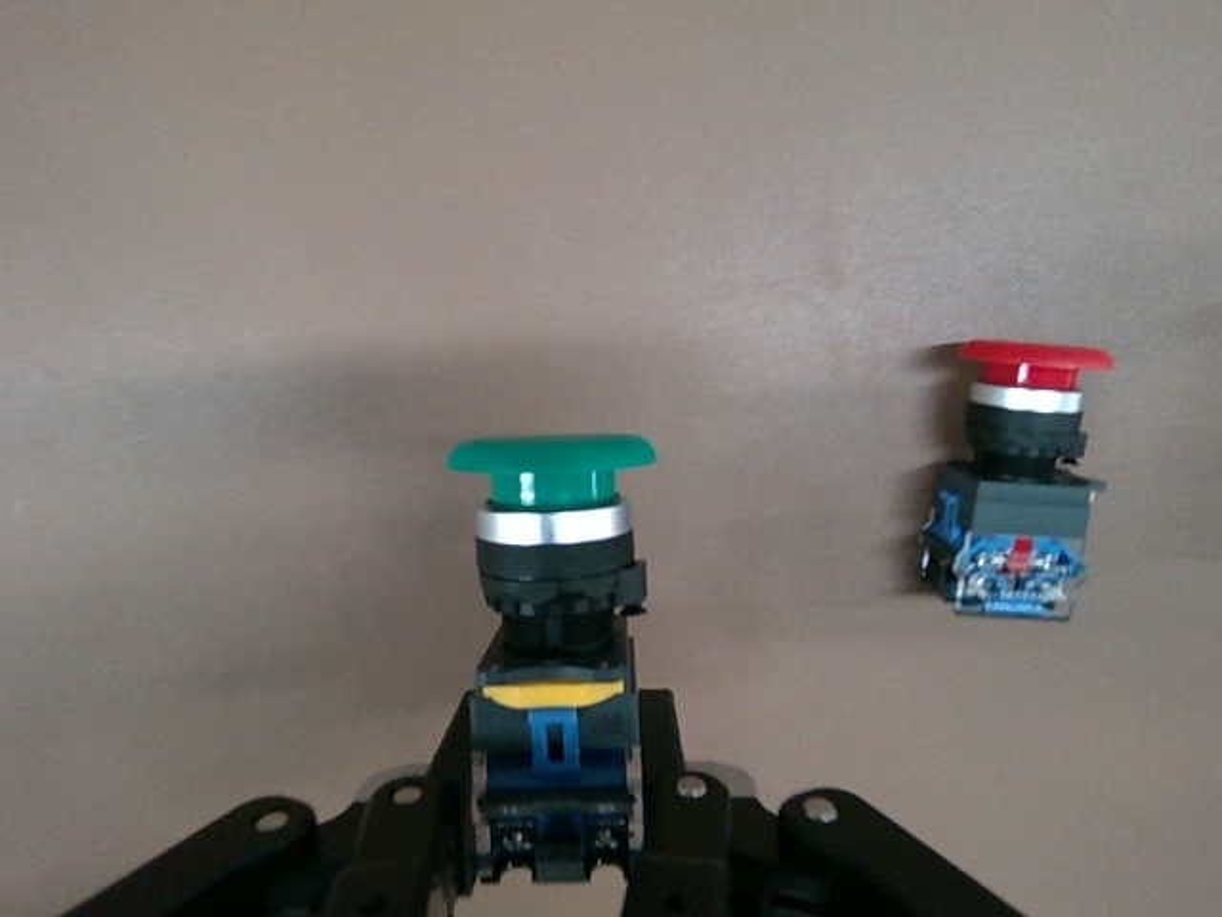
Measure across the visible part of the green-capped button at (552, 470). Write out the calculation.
Physical span ~ 1.3 cm
Edges: (552, 436), (554, 510)
Span in pixels = sqrt((554 - 552)**2 + (510 - 436)**2) = 74 px
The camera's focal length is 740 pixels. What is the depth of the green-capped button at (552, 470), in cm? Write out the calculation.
Distance = focal length * physical span / span in pixels = 740 * 1.3 / 74 = 13.0 cm
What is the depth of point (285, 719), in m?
0.249
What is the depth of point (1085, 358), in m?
0.197
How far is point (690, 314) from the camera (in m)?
0.226
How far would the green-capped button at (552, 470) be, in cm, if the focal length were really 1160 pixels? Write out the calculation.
Distance = focal length * physical span / span in pixels = 1160 * 1.3 / 74 = 20.4 cm
